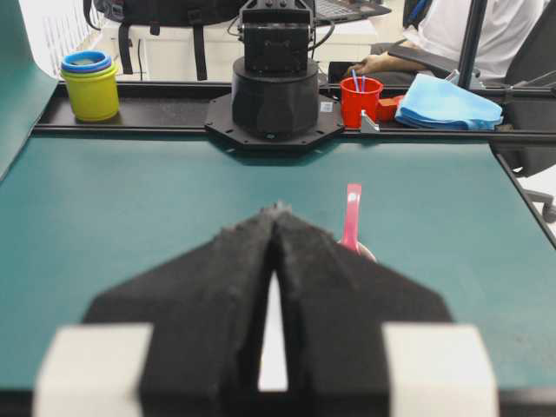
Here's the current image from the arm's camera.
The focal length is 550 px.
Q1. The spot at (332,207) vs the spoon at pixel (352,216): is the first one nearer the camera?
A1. No

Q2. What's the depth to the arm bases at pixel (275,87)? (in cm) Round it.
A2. 75 centimetres

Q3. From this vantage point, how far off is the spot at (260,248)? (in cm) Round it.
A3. 9 centimetres

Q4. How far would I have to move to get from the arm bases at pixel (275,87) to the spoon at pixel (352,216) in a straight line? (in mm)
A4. 312 millimetres

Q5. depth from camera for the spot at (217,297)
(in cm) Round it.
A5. 7 centimetres

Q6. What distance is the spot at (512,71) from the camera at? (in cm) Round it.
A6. 148 centimetres

